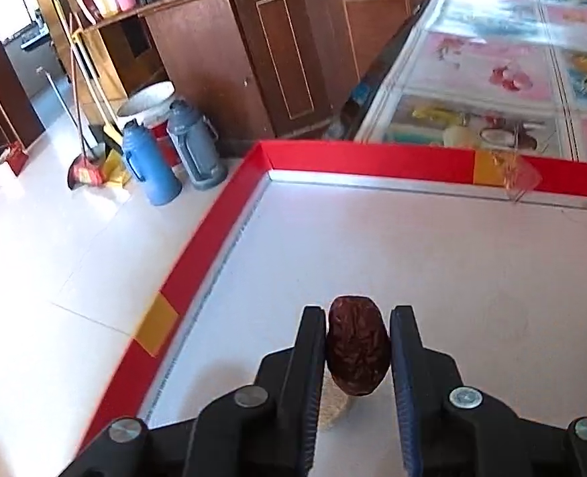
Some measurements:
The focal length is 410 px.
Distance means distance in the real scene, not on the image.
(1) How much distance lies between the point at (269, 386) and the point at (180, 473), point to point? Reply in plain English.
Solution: Best guess: 2.9 cm.
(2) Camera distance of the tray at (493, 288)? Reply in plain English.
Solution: It's about 15.9 cm away.
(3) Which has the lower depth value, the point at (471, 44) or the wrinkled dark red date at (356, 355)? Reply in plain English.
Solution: It's the wrinkled dark red date at (356, 355).
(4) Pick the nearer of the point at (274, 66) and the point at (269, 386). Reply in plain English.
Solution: The point at (269, 386).
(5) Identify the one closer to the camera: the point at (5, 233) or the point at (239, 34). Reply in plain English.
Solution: Pretty sure it's the point at (239, 34).
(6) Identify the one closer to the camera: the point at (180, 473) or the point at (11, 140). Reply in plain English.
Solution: The point at (180, 473), it seems.
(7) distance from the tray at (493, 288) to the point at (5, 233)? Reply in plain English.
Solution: Close to 238.3 cm.
